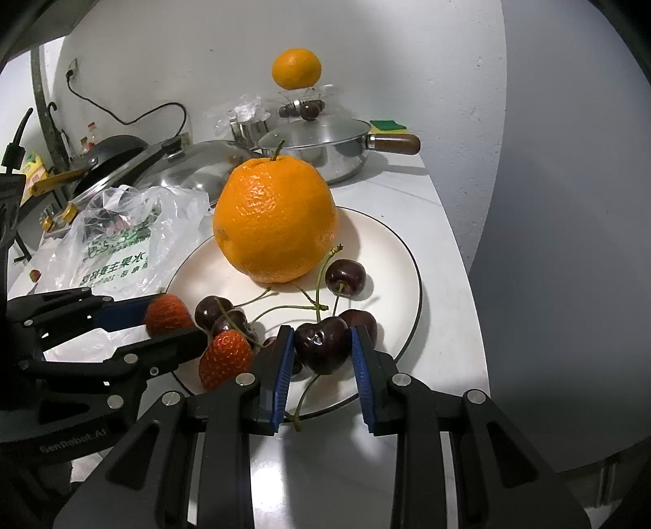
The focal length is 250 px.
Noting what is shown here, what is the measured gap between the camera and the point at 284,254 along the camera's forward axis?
15.2cm

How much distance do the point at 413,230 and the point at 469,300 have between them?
0.095 meters

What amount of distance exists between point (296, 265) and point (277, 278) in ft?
0.061

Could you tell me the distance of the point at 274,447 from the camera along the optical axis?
0.114 metres

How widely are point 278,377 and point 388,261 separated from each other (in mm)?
125

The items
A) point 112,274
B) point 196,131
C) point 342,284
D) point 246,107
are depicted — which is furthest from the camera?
point 196,131

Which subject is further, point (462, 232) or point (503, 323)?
point (462, 232)

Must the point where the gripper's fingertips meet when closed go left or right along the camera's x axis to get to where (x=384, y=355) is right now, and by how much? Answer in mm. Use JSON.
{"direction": "right", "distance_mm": 25}

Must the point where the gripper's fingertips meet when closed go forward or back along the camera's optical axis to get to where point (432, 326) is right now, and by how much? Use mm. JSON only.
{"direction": "forward", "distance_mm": 30}

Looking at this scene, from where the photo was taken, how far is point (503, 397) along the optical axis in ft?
0.991

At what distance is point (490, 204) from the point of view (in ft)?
1.289

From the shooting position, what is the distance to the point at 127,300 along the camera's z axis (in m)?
0.124

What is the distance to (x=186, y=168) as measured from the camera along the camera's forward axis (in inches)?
13.31

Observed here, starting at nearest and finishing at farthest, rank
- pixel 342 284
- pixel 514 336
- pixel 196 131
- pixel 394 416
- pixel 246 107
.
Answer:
pixel 394 416, pixel 342 284, pixel 514 336, pixel 246 107, pixel 196 131

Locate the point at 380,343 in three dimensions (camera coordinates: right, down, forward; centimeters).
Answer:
(3.4, 4.5, 13.9)

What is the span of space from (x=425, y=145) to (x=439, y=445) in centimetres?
63.7

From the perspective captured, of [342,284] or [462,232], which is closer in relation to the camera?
[342,284]

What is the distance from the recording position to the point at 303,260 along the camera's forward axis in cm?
16.0

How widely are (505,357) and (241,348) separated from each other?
42.8 centimetres

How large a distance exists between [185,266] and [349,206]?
18.6 centimetres

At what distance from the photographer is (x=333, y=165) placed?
11.61 inches

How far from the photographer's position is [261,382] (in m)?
0.079

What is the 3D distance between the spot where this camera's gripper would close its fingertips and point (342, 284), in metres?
0.045

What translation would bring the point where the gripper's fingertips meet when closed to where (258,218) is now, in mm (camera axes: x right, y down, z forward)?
(-38, -65, 12)

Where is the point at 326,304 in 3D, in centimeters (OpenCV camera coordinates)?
(0.3, 2.6, 17.5)

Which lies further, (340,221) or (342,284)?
(340,221)

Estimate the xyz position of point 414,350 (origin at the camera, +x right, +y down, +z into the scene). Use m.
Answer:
(0.060, 0.055, 0.149)
